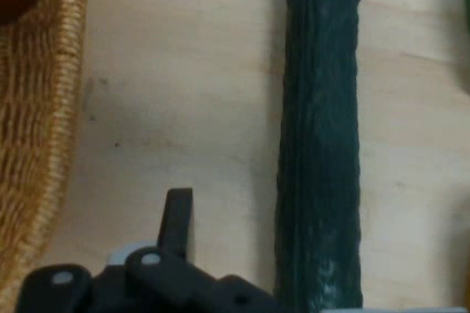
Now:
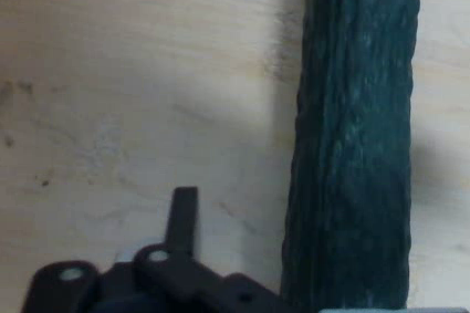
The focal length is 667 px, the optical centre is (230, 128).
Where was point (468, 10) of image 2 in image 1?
[395, 26]
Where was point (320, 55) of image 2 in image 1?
[296, 52]
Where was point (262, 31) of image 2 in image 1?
[259, 42]
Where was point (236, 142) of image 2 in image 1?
[243, 115]
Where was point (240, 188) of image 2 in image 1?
[247, 146]
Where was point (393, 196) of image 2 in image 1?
[345, 137]
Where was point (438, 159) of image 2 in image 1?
[380, 125]
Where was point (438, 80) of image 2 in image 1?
[378, 72]
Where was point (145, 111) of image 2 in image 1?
[182, 96]
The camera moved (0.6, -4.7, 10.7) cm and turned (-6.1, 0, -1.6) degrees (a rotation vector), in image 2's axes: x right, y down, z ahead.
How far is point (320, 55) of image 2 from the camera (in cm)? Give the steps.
Match in image 1: (296, 52)
Lens distortion: small
With the camera's turn undone = (296, 52) rotated by (6.1, 0, 1.6) degrees = (300, -19)
Shift in y = -19 − 55 = -74 px
Pixels from centre = -19 − 128 = -147 px
Depth = (focal length × move down − pixels from centre × move ahead) / shift = (667 × (-4.7) − (-147) × 10.7) / (-74) = (-3134.9 − (-1572.9)) / (-74) = -1562 / (-74) = 21.1 cm
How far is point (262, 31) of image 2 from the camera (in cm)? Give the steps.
Match in image 1: (259, 42)
Lens distortion: small
With the camera's turn undone = (259, 42) rotated by (6.1, 0, 1.6) degrees = (263, -31)
Shift in y = -31 − 31 = -62 px
Pixels from centre = -31 − 128 = -159 px
Depth = (focal length × move down − pixels from centre × move ahead) / shift = (667 × (-4.7) − (-159) × 10.7) / (-62) = (-3134.9 − (-1701.3)) / (-62) = -1433.6 / (-62) = 23.1 cm
